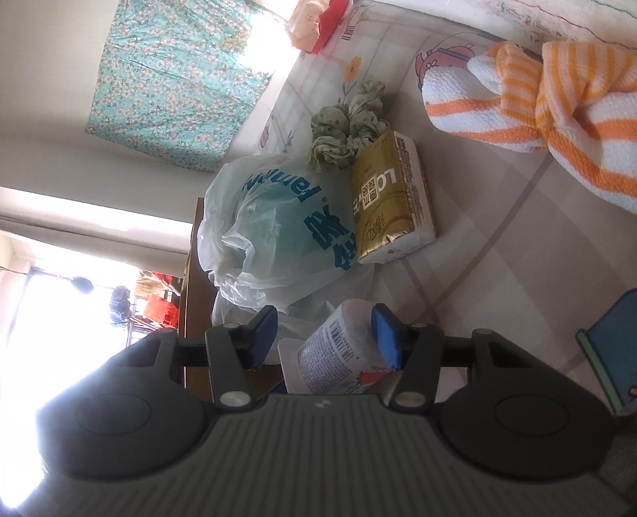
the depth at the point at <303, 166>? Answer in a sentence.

It's about 25.9 centimeters away.

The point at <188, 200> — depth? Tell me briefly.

Roughly 189.9 centimeters.

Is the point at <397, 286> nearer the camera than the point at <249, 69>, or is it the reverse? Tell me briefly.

The point at <397, 286>.

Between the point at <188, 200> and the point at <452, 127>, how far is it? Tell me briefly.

Around 203.4 centimeters, point to point.

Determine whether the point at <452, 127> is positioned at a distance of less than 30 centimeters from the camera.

Yes.

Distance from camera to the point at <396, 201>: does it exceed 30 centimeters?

No.

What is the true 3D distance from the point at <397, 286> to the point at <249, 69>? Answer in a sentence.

It's about 192.1 centimeters.

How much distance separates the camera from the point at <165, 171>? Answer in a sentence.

Its depth is about 195.4 centimeters.

